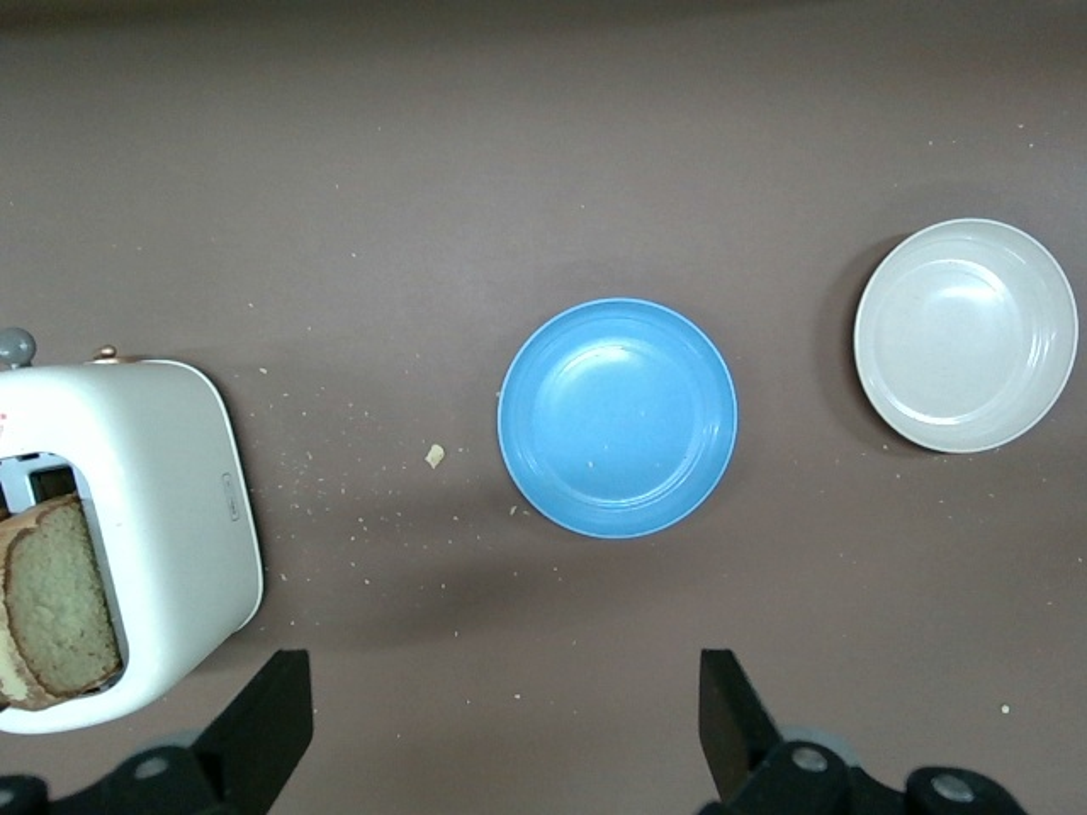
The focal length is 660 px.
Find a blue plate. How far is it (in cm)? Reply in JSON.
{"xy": [617, 416], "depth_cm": 55.5}
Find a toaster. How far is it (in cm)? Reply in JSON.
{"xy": [153, 525], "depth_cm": 40.3}
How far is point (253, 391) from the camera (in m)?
0.542
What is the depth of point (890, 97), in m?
0.553
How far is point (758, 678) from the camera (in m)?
0.590
